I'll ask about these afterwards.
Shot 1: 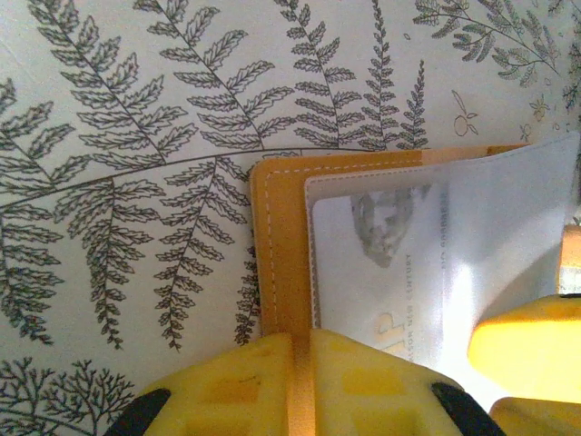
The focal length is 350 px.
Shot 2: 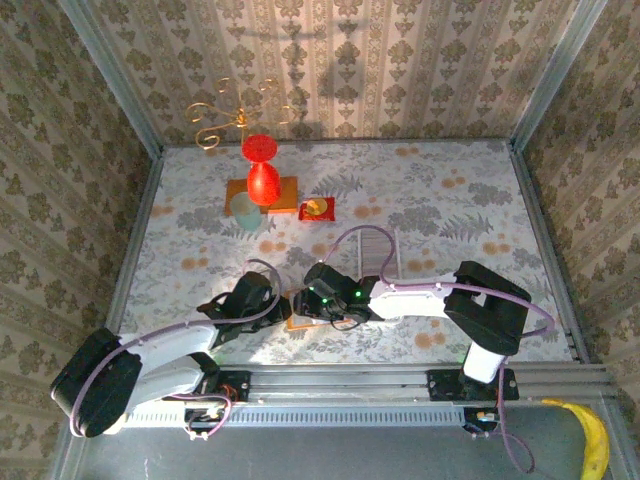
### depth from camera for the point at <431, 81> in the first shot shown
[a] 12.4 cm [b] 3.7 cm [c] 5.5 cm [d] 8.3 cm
a

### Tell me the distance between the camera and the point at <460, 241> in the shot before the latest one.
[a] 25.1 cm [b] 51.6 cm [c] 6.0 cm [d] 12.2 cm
d

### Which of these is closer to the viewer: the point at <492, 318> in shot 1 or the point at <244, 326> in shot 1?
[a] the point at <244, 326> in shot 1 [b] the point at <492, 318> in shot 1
a

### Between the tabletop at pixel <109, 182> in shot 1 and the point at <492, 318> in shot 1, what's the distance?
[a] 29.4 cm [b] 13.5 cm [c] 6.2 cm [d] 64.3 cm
b

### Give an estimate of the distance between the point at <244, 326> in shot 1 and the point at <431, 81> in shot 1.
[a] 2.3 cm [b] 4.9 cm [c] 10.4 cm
c

